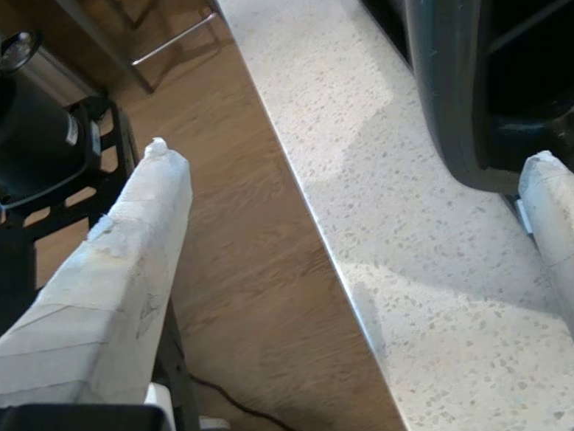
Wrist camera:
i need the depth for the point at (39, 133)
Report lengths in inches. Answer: 15.2 in
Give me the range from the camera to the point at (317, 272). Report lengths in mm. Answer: 1143 mm
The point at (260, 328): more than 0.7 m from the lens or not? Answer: yes
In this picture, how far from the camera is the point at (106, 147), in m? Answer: 0.452 m
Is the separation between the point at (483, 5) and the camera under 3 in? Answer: no
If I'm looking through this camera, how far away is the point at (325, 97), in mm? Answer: 354 mm
